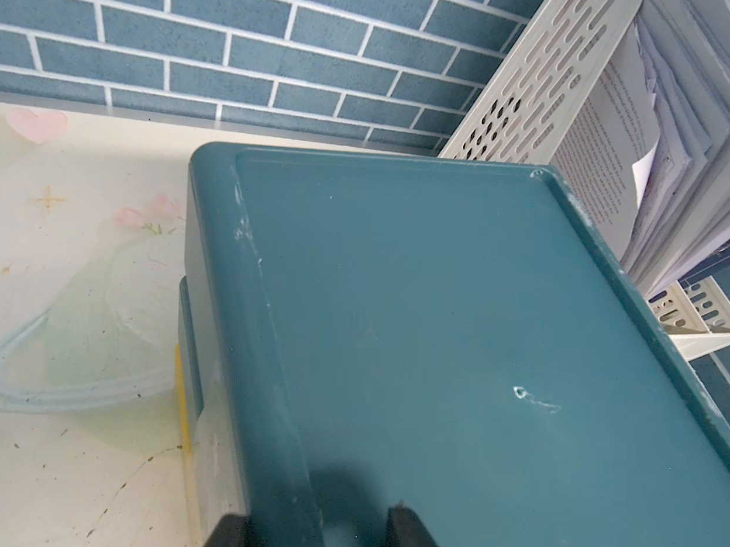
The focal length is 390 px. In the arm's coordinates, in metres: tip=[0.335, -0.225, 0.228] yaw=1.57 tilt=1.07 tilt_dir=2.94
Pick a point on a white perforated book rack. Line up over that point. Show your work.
White perforated book rack: pixel (517, 121)
Spot straight below the gripper: (317, 512)
Offset right in the picture: about 0.235 m
Offset up in the picture: about 0.329 m
Picture right, in the arm's axes = (cos(yaw), sin(yaw)) = (cos(1.57), sin(1.57)) = (0.001, 1.000)
Picture up, in the arm's axes = (-sin(yaw), cos(yaw)) = (-1.000, 0.001)
Move = offset right * picture right + offset up * picture up = 0.235 * (0.001, 1.000) + 0.329 * (-1.000, 0.001) = (-0.329, 0.235) m
Goal = tip + move = (0.335, -0.225) + (-0.329, 0.235) = (0.006, 0.010) m
Length of the move = sqrt((-0.329)^2 + 0.235^2) = 0.404 m
Lined up before moving (within 0.02 m)? 0.404 >= 0.02, so no
